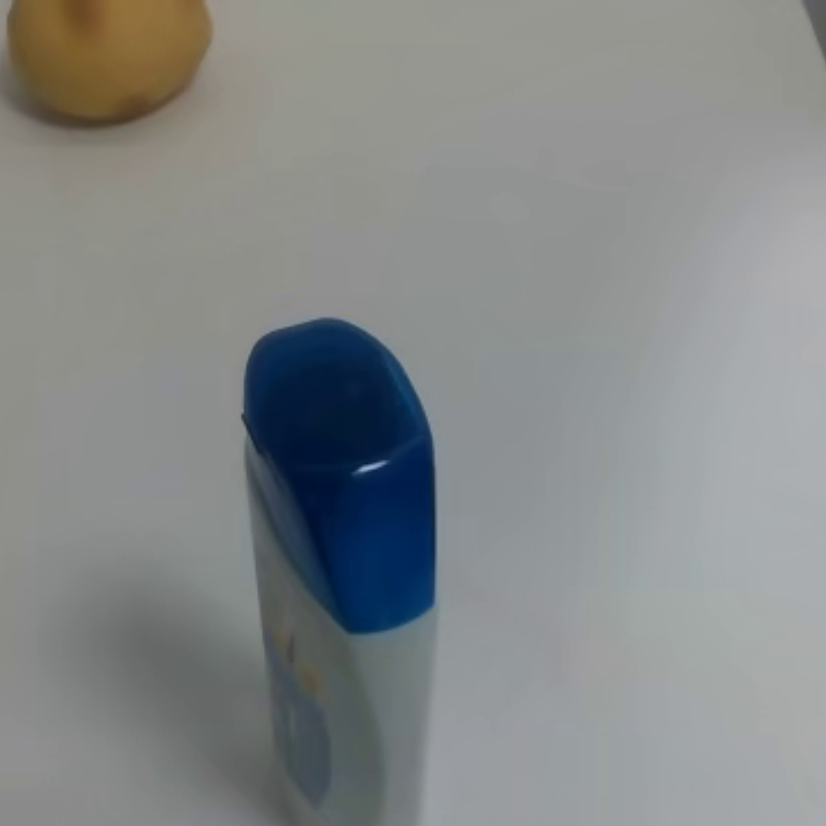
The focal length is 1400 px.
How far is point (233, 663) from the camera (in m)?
0.43
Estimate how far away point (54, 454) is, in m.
0.47
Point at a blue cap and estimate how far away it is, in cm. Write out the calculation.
Pixel: (343, 594)
Endpoints: (319, 320), (372, 630)
Size in the image = sqrt((372 - 319)^2 + (630 - 320)^2) = 314 px
Physical size ≈ 6.4 cm
Depth = focal length * physical size / size in the image = 1400 * 6.4 / 314 = 28.5 cm
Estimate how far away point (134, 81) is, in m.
0.55
